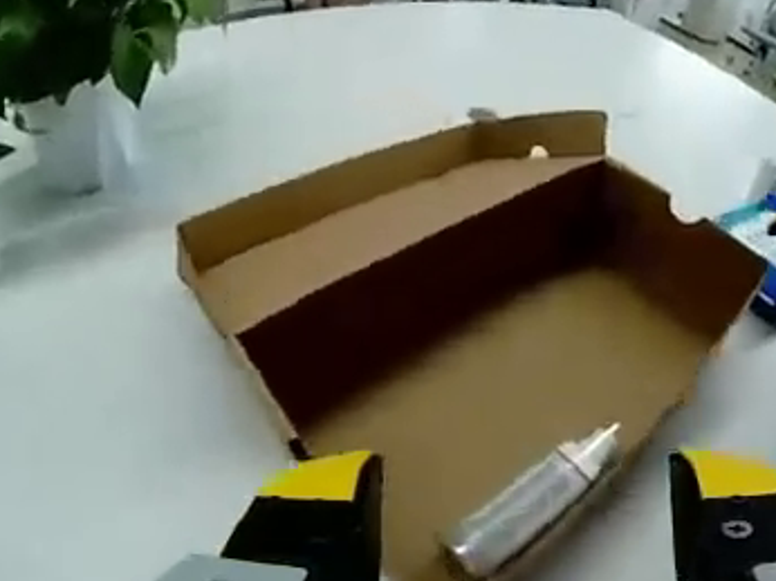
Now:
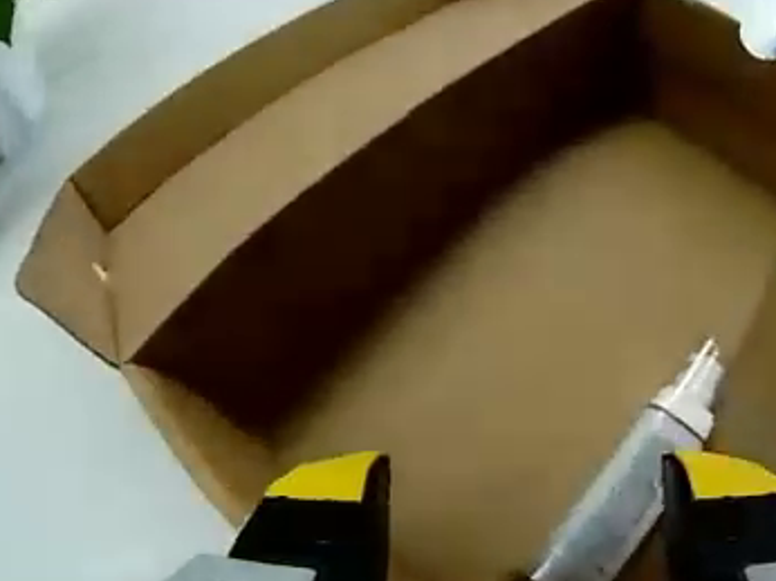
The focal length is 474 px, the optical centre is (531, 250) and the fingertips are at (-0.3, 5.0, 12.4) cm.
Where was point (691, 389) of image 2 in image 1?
[594, 452]
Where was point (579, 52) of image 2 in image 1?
[558, 209]
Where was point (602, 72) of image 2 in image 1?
[572, 227]
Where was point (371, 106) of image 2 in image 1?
[405, 231]
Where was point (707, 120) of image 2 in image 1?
[646, 267]
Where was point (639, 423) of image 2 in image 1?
[547, 462]
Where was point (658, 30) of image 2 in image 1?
[614, 197]
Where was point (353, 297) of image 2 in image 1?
[375, 351]
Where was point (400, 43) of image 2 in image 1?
[430, 189]
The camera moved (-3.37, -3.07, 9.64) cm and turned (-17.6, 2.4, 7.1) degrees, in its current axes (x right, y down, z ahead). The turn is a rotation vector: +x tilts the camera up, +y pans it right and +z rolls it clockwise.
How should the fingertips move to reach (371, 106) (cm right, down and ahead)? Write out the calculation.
Same point in image 1: (405, 231)
Lens distortion: too large to triangulate
Estimated depth ~ 16.2 cm
Right of the camera ~ -5.9 cm
Down from the camera ~ -5.3 cm
Offset = (right, down, depth) - fingertips = (-5.9, -5.3, 16.2) - (-0.3, 5.0, 12.4) = (-5.6, -10.3, 3.8) cm
Between the fingers? no
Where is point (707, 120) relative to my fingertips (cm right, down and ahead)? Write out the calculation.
Same point in image 1: (646, 267)
Lens distortion: too large to triangulate
Estimated depth ~ 26.7 cm
Right of the camera ~ 10.7 cm
Down from the camera ~ -7.9 cm
Offset = (right, down, depth) - fingertips = (10.7, -7.9, 26.7) - (-0.3, 5.0, 12.4) = (11.0, -12.9, 14.3) cm
Between the fingers? no
